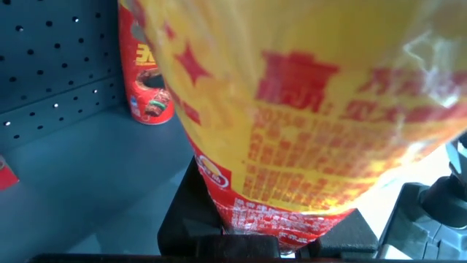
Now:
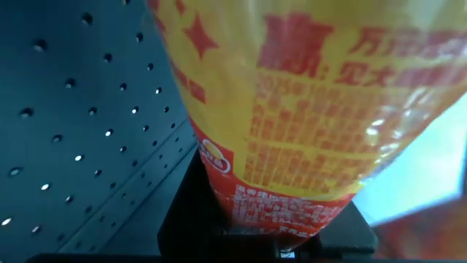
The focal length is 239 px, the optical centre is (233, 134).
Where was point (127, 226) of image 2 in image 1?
[88, 118]
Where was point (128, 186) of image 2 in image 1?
[99, 84]
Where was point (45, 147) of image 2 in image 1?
[69, 18]
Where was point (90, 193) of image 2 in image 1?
[77, 69]
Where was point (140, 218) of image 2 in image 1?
[99, 116]
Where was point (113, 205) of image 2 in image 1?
[85, 92]
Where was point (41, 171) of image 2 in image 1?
[61, 31]
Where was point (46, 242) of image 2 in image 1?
[41, 83]
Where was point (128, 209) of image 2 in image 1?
[93, 104]
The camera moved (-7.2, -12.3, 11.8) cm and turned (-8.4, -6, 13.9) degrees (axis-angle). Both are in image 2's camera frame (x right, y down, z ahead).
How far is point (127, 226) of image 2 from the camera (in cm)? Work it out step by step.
Match in image 1: (88, 118)
Lens distortion: small
Without the rotation = (88, 118) rotated by (8.4, 6, -13.9) degrees = (115, 116)
Shift in y = 116 - 226 = -110 px
Pixels from centre = 116 - 134 = -18 px
Depth = (focal length * move down - pixels from centre * move ahead) / shift = (239 * (-12.3) - (-18) * 11.8) / (-110) = (-2939.7 - (-212.4)) / (-110) = -2727.3 / (-110) = 24.8 cm
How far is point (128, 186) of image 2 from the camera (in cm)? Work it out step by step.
Match in image 1: (99, 84)
Lens distortion: small
Without the rotation = (99, 84) rotated by (8.4, 6, -13.9) degrees = (115, 81)
Shift in y = 81 - 186 = -105 px
Pixels from centre = 81 - 134 = -53 px
Depth = (focal length * move down - pixels from centre * move ahead) / shift = (239 * (-12.3) - (-53) * 11.8) / (-105) = (-2939.7 - (-625.4)) / (-105) = -2314.3 / (-105) = 22.0 cm
